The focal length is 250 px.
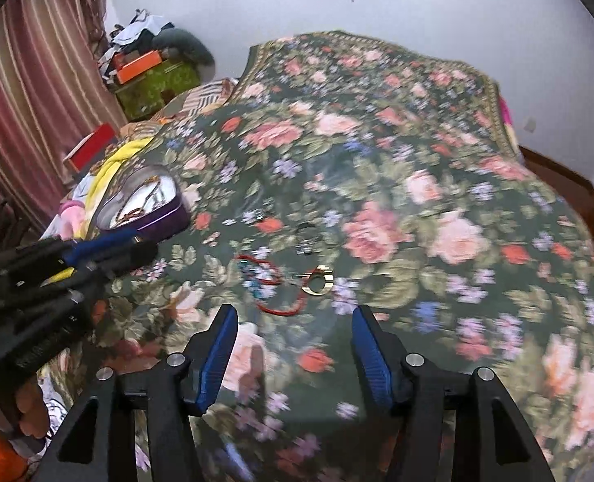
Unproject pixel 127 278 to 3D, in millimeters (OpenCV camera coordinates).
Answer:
(-150, 32, 186)

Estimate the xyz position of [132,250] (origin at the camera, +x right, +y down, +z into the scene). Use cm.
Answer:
(-9.7, 0.5, 12.6)

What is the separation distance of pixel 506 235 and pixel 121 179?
444 mm

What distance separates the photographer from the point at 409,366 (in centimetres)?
7.1

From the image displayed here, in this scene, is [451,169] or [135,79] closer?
[451,169]

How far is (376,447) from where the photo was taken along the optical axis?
8.6 centimetres

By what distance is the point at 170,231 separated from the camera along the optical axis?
21.4cm

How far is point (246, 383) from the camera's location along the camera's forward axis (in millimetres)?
134

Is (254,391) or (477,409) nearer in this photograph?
(477,409)

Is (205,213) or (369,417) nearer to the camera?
(369,417)

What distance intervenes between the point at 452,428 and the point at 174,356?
12.0cm

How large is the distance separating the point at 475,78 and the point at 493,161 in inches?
22.52

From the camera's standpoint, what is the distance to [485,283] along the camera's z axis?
12.1 cm

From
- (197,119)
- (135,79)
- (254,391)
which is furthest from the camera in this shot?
(135,79)

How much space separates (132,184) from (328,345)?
26.2 centimetres

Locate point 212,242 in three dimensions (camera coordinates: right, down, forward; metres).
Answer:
(-0.072, 0.001, 0.208)

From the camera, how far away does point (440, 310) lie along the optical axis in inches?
4.88

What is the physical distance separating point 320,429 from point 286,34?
5.468 ft

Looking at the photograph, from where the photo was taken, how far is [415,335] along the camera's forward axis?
12.0 cm

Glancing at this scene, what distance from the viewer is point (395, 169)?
0.716 ft

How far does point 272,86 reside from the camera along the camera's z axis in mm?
512

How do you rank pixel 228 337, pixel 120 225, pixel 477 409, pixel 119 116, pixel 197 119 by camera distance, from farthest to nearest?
pixel 119 116, pixel 197 119, pixel 120 225, pixel 228 337, pixel 477 409

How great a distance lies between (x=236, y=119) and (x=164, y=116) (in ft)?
2.942
